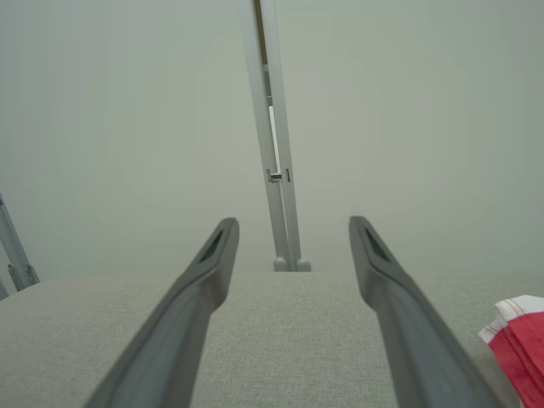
If you measured from the camera, would the spot at pixel (268,307) or the spot at pixel (379,118) be closer?
(A) the spot at pixel (268,307)
(B) the spot at pixel (379,118)
A
I want to know how far the spot at pixel (49,33) is from the camera.
(A) 0.404 m
(B) 0.767 m
(C) 0.213 m
(D) 1.457 m
B
what is distance of the spot at pixel (175,243) to the camera
(A) 0.890 m
(B) 0.192 m
(C) 0.413 m
A
